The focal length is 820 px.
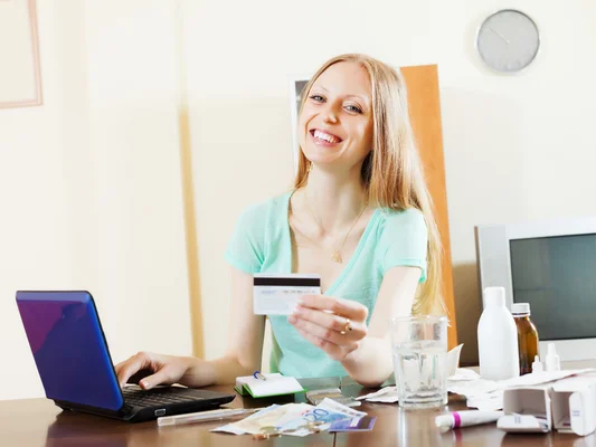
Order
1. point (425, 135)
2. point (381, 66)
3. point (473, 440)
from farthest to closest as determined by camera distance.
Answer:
point (425, 135)
point (381, 66)
point (473, 440)

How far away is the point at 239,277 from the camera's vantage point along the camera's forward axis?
187cm

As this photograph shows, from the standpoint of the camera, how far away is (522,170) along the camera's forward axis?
139 inches

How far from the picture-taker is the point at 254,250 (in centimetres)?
188

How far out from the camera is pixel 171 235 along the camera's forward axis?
3.49m

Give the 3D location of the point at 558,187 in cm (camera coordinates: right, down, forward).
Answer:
(112, -16, 352)

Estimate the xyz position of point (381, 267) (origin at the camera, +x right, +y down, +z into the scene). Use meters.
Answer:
(0.18, 0.10, 1.76)

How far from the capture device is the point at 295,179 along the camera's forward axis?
2002 mm

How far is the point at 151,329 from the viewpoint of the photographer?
11.4 ft

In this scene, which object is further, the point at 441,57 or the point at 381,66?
the point at 441,57

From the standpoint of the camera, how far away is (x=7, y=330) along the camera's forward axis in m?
3.58

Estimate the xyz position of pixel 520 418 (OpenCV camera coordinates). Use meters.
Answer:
(0.27, 0.23, 0.98)

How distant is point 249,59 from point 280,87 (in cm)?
18

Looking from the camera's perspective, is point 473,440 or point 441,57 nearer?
point 473,440

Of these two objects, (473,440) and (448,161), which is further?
(448,161)

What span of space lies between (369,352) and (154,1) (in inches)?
102

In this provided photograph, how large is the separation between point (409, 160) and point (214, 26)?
2.00m

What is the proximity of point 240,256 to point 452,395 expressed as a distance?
0.74 m

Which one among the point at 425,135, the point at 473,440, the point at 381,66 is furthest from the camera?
the point at 425,135

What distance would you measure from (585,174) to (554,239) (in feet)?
1.89

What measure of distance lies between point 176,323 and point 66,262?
22.1 inches

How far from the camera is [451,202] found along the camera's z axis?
11.6ft

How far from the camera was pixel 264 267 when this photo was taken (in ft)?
6.14
